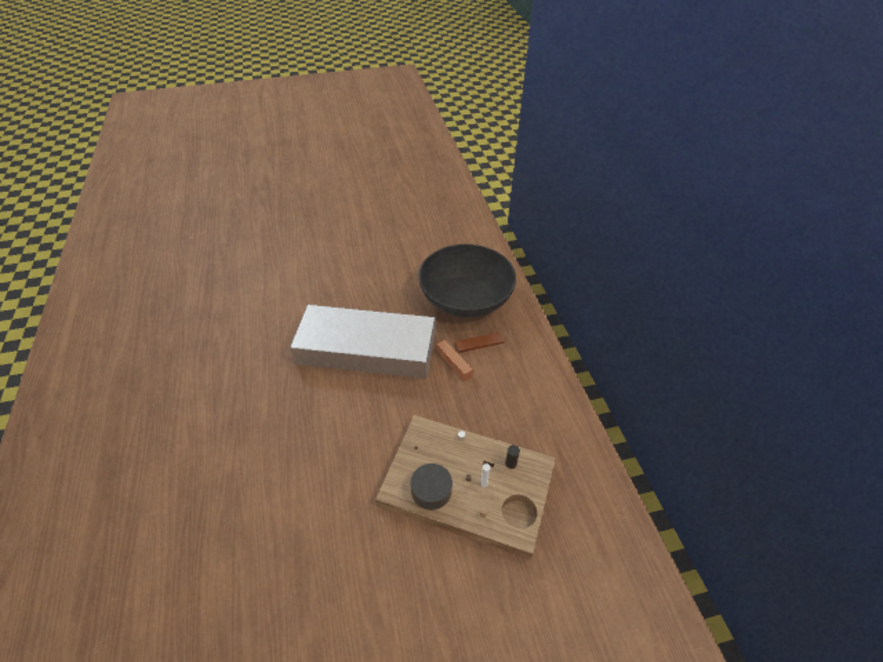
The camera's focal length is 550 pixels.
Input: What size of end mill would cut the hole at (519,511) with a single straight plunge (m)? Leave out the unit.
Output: 0.042
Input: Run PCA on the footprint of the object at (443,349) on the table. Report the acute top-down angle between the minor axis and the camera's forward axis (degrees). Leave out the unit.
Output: 55
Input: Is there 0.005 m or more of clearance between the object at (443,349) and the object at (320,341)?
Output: yes
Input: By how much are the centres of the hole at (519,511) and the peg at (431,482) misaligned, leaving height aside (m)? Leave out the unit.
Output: 0.108
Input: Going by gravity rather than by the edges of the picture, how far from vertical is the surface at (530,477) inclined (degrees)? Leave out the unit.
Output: 90
